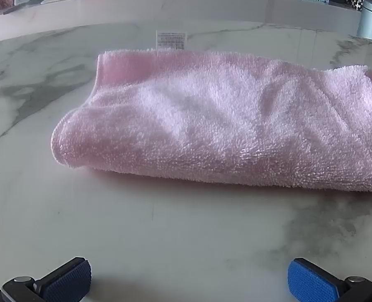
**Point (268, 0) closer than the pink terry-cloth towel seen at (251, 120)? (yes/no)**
no

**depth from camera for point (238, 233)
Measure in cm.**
16.2 cm

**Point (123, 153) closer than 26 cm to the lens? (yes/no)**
yes

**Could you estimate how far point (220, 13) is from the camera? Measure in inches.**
54.0 in

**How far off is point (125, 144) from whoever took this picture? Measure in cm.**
17.4 cm

